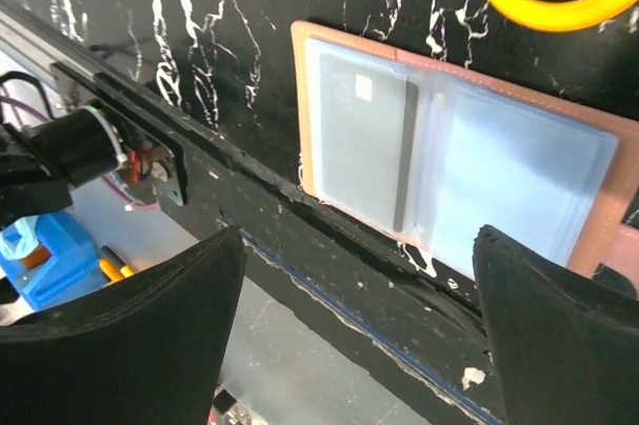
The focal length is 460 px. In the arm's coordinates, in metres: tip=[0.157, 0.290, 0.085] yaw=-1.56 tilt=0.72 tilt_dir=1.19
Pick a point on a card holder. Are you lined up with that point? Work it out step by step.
Card holder: pixel (444, 152)
Going straight down, the gripper lands at: (455, 152)
Error right in the image ≈ -0.005 m
Error up in the image ≈ -0.002 m
Image right, in the arm's axes = (cos(yaw), sin(yaw)) = (cos(-1.56), sin(-1.56)) = (0.011, -1.000)
Image up, in the arm's axes = (-sin(yaw), cos(yaw)) = (1.000, 0.011)
Move = error right × image right + error up × image up = -0.005 × (0.011, -1.000) + (-0.002) × (1.000, 0.011) = (-0.002, 0.005) m
Goal = tip + move = (0.157, 0.290) + (-0.002, 0.005) = (0.155, 0.295) m
Length of the move = √((-0.002)² + 0.005²) = 0.005 m
Lined up (within 0.02 m)? 0.005 < 0.02, so yes
